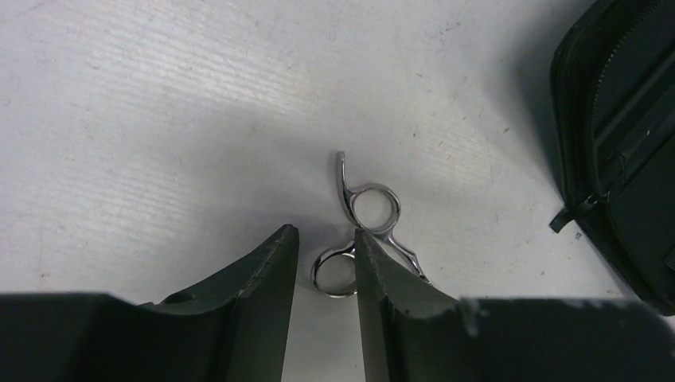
Along the direction of approach, how far does the black case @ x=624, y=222 lie ahead of the tips?
Roughly 3.5 centimetres.
Report fingertip-to-silver scissors range.
Roughly 2.2 centimetres.
how far sideways is the black case from the tool tip
17.4 centimetres to the right.
